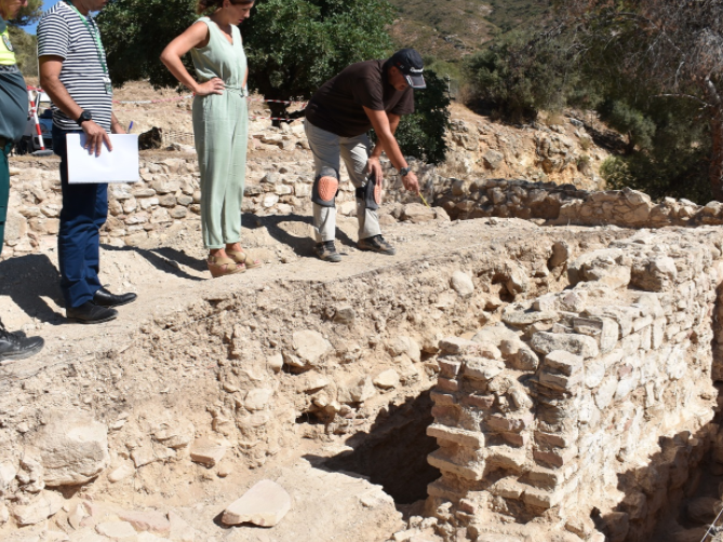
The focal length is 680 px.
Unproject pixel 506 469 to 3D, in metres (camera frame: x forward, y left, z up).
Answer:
(3.43, -0.74, -1.01)

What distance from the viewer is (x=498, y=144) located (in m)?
22.2

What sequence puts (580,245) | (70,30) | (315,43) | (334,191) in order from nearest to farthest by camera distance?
(70,30) < (334,191) < (580,245) < (315,43)

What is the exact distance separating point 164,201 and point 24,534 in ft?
13.6

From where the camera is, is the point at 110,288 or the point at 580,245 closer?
the point at 110,288

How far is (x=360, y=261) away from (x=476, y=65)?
70.7 feet

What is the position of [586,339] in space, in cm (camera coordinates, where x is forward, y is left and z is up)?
(341, -113, -35)

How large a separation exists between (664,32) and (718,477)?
323 inches

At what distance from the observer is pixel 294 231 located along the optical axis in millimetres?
6025

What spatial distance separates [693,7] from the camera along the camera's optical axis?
36.0 ft

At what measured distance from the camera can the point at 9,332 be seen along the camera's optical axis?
3.40 meters

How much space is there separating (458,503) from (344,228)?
3.39 metres

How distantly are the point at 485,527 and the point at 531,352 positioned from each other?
0.90 meters

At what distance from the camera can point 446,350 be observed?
11.9ft

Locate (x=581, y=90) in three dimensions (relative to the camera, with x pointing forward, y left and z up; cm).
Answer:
(2350, -761, 624)

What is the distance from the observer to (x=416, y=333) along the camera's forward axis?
5.26 m

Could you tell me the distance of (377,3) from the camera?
49.1 feet

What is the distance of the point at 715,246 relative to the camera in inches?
226

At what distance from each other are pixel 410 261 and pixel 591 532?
2.47 metres

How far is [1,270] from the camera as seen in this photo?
4.33 m

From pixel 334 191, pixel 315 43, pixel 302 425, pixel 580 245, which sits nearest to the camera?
pixel 302 425
